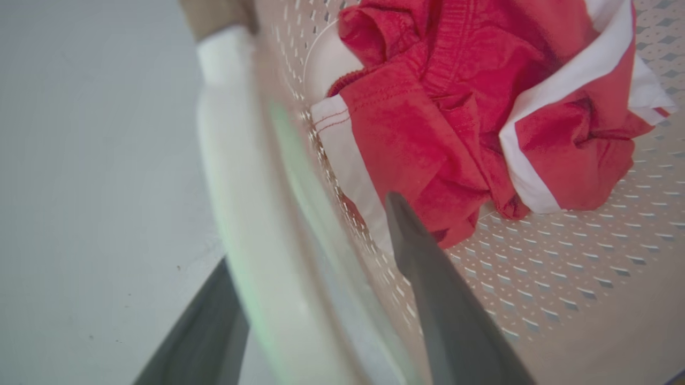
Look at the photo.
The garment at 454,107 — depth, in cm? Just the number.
19.0
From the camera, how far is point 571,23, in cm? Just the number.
15.1
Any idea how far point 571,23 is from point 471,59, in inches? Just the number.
2.3
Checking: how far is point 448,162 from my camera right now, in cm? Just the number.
20.0
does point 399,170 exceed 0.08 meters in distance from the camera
yes
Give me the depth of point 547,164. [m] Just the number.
0.187
